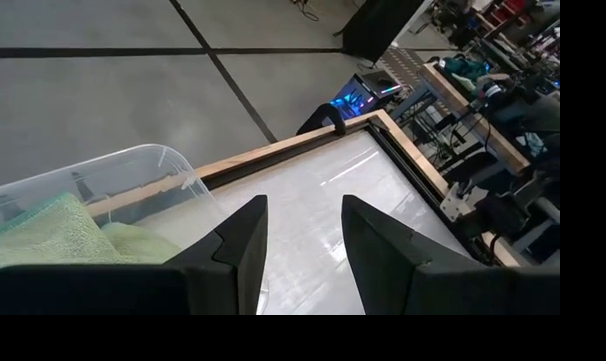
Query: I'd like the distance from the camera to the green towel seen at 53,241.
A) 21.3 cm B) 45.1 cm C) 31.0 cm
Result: A)
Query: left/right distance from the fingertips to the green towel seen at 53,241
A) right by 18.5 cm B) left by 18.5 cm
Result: B)
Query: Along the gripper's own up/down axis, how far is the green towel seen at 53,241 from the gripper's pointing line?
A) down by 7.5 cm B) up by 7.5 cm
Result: A)
